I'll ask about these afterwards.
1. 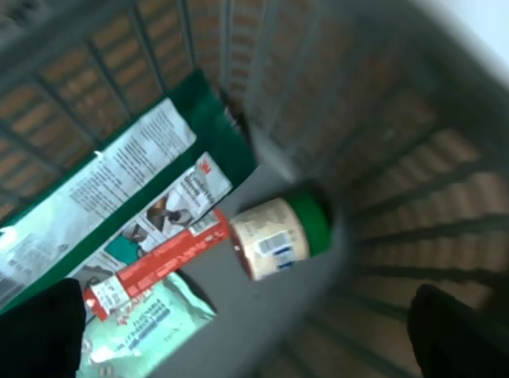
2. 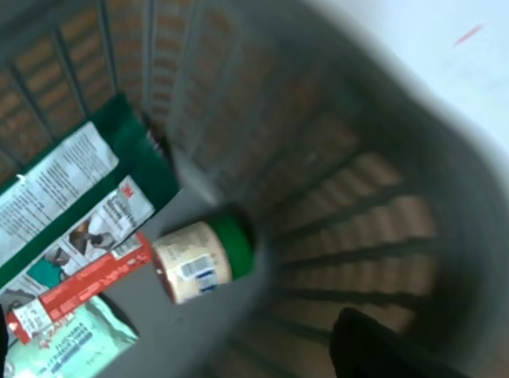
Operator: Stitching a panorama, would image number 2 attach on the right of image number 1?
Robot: yes
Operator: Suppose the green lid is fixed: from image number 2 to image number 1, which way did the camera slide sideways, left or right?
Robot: left
